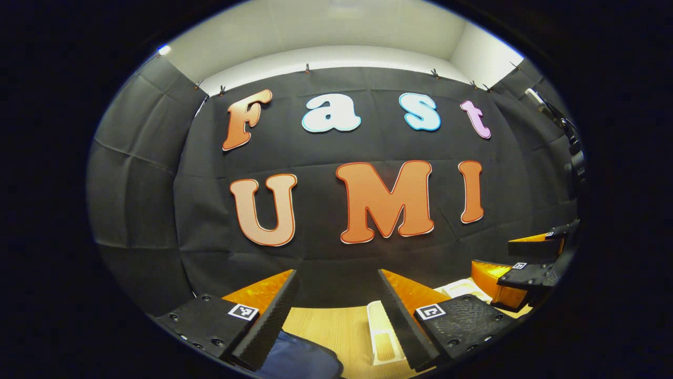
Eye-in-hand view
the surface at (356, 150) depth estimate	0.589 m
lens-to-surface at (453, 275) distance	0.556 m
Euclidean the surface at (358, 297)–the surface at (248, 101)	1.122 m
the surface at (247, 107) camera depth	0.623 m
the surface at (248, 101) depth from viewpoint	0.622 m
viewer distance to the surface at (268, 269)	0.587 m
